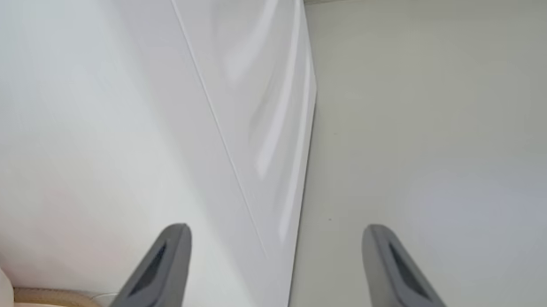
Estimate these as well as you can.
| Distance (the spot at pixel (365, 62), the spot at pixel (319, 67)) (millimetres) | 86 |
| Distance (the spot at pixel (157, 200), the spot at pixel (532, 144)) (millimetres) | 530 |
| Distance (the spot at pixel (71, 44), the spot at pixel (111, 226)) (millimetres) | 136 |
| depth at the spot at pixel (111, 226) (millimetres) | 287 |
| depth at the spot at pixel (71, 44) (millimetres) | 194 |
| distance camera to the spot at pixel (157, 200) (millimetres) | 261 |
| the spot at pixel (378, 31) distance from lens (millimetres) | 901 |
